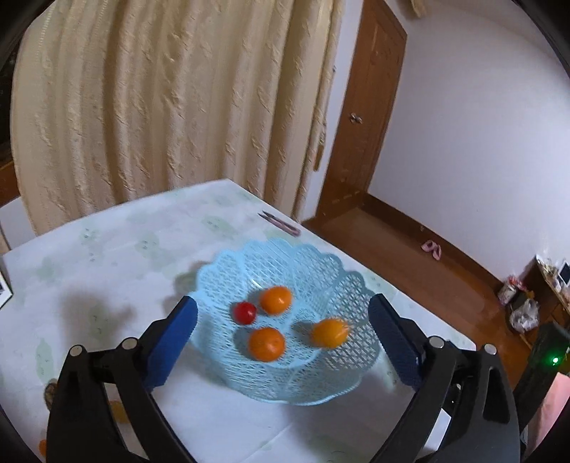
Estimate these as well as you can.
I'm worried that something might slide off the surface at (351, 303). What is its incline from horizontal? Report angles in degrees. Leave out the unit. 53
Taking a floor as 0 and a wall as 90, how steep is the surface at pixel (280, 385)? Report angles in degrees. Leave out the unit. 46
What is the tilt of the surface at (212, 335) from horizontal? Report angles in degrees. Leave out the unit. 49
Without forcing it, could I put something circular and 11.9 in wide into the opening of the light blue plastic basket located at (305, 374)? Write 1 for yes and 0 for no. 0
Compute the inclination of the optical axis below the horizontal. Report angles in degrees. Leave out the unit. 34
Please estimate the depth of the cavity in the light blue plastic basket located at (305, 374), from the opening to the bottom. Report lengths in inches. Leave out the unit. 1.9
